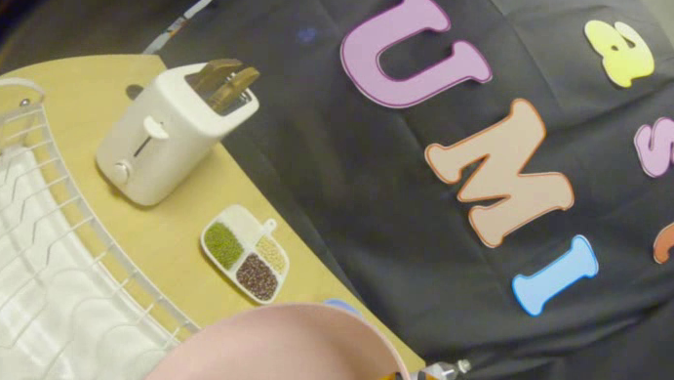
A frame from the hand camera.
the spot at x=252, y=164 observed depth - 82.0 centimetres
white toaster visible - yes
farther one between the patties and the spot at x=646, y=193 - not in frame
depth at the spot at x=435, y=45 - 67.9 centimetres
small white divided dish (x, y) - x=244, y=252
